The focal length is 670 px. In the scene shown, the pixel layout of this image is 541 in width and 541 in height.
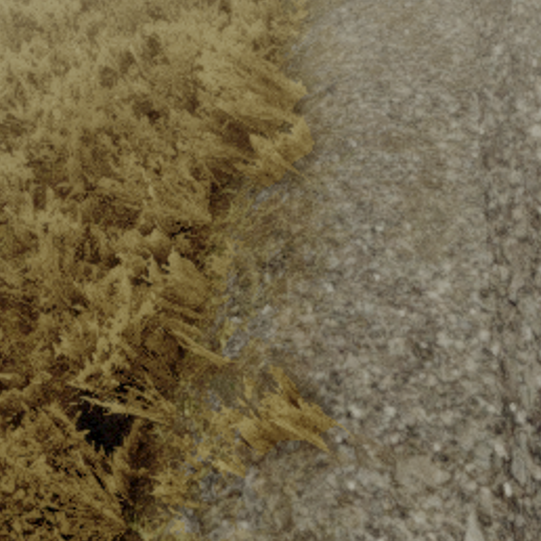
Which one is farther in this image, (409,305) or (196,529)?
(409,305)

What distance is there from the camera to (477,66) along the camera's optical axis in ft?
14.1

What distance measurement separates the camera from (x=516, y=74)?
4126 mm

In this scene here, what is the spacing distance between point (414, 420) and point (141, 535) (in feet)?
4.43

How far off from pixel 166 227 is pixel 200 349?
1084 millimetres

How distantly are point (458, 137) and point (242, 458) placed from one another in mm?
2154

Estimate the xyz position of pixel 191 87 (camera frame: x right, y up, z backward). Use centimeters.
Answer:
(-56, 131, -459)

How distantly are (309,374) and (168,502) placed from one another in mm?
865

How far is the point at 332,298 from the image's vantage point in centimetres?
350

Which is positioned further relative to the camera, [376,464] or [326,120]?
[326,120]

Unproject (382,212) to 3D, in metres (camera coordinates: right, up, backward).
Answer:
(0.57, 0.34, -3.74)

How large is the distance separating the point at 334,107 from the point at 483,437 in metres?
2.10

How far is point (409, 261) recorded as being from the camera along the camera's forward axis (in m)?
3.57

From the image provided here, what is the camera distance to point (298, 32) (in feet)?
15.9

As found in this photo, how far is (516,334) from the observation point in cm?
328

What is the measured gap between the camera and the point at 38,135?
14.2ft

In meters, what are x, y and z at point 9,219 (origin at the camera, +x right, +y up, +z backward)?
(-1.79, 0.35, -4.38)

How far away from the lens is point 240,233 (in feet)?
13.4

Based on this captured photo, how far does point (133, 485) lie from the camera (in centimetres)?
353

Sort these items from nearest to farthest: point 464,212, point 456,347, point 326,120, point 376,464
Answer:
1. point 376,464
2. point 456,347
3. point 464,212
4. point 326,120

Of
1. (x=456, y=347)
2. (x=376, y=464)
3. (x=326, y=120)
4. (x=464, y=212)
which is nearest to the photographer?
(x=376, y=464)

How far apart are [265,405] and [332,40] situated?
9.10 feet

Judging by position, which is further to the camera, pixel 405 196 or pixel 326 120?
pixel 326 120
